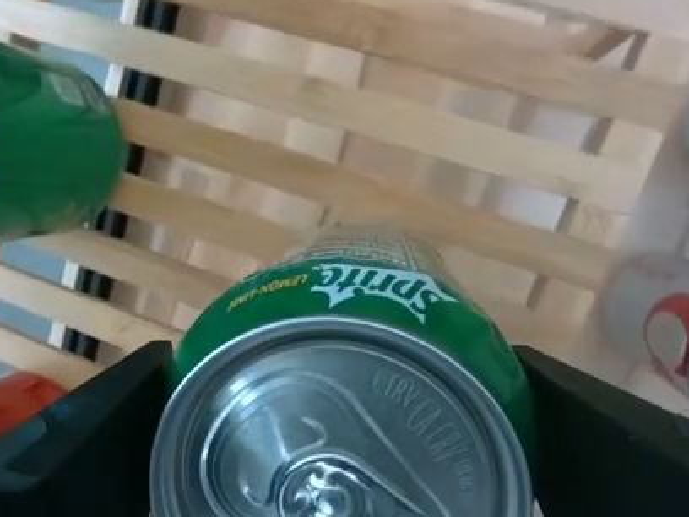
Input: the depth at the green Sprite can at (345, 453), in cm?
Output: 8 centimeters.
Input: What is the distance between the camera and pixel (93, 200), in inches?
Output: 7 inches.
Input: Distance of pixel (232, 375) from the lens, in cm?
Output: 8 centimeters.
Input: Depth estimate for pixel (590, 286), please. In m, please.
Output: 0.19 meters.
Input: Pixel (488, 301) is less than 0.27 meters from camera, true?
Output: Yes.
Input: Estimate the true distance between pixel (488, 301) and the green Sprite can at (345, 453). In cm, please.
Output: 13 centimeters.
